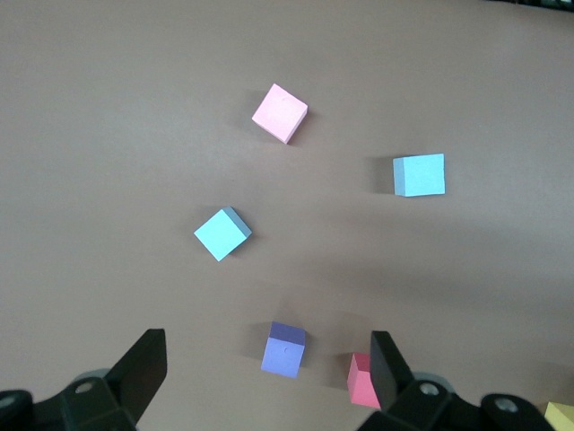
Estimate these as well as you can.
Which direction and how far sideways to align the fingertips with the light blue block at (x=224, y=231)? Left: 92 mm
How far ahead, along the approach direction, is the pink block at (x=280, y=114) from the gripper fingers? 373 mm
Along the line the hand is pointing, how far ahead of the fingertips does the light blue block at (x=224, y=231) lie? 382 mm
